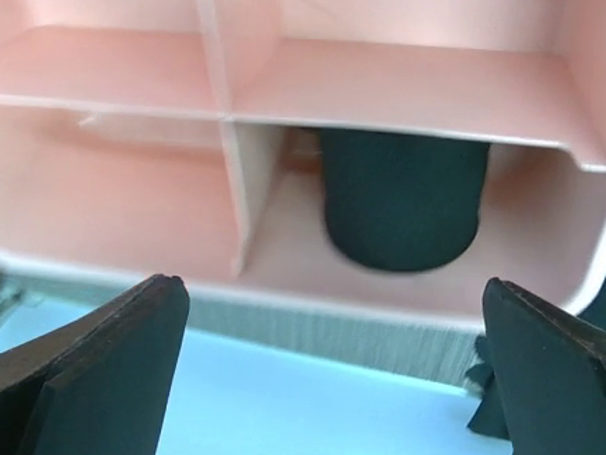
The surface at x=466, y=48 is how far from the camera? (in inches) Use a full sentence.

Along the camera's viewing axis, the surface at x=466, y=48 is 7.9 in out.

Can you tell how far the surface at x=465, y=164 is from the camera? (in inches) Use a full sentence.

Measured from the camera, the surface at x=465, y=164 is 6.8 in away.

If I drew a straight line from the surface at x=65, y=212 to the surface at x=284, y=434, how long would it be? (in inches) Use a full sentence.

Going straight from the surface at x=65, y=212 to the surface at x=284, y=434 covers 8.6 in.

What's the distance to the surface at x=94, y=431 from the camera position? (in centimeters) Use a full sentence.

The z-distance from the camera to the surface at x=94, y=431 is 9.8 cm.

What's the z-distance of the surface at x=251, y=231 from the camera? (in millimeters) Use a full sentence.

From the viewpoint of this photo, the surface at x=251, y=231 is 206 mm away.

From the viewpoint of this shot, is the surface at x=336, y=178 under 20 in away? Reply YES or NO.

YES

